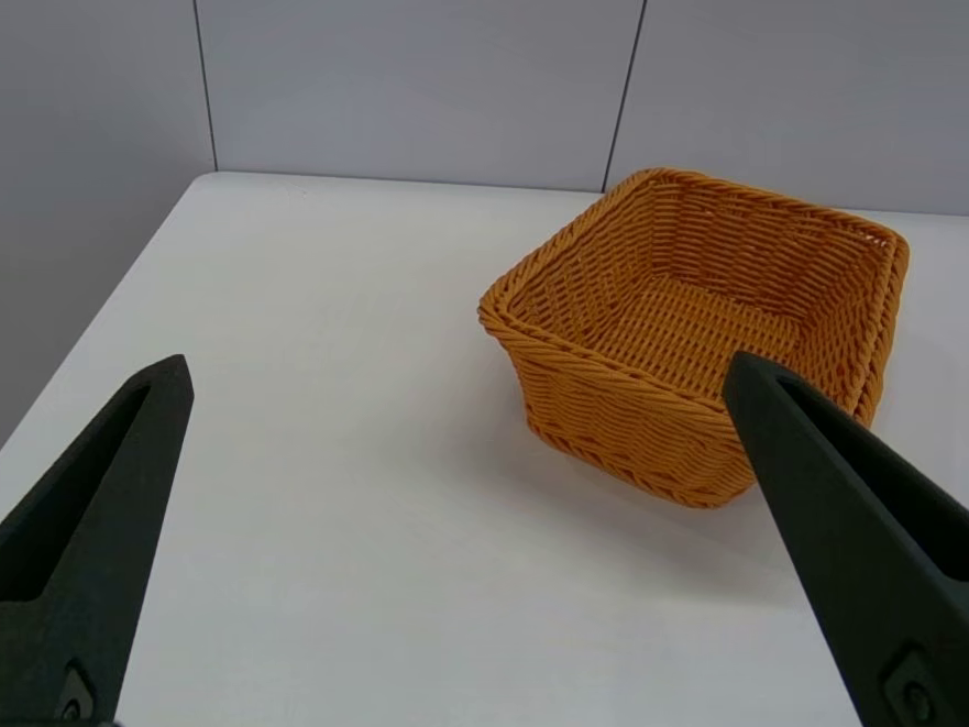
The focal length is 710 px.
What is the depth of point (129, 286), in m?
0.531
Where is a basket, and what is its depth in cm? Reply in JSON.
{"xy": [701, 267], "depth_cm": 56.6}
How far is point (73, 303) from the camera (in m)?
0.816
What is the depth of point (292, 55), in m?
0.635
